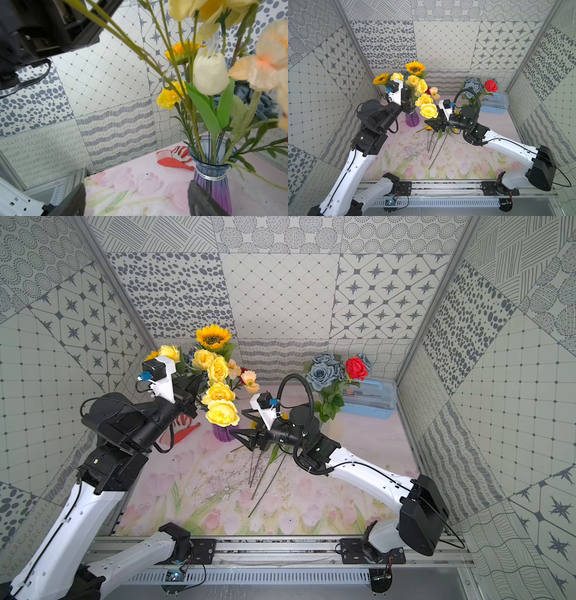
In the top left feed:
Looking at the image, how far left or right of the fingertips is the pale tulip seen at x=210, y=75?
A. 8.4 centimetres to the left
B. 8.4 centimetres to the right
B. 8.4 centimetres to the right

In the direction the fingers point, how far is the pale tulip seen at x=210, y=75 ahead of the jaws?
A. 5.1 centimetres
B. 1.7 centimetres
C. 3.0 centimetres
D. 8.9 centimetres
D. 8.9 centimetres

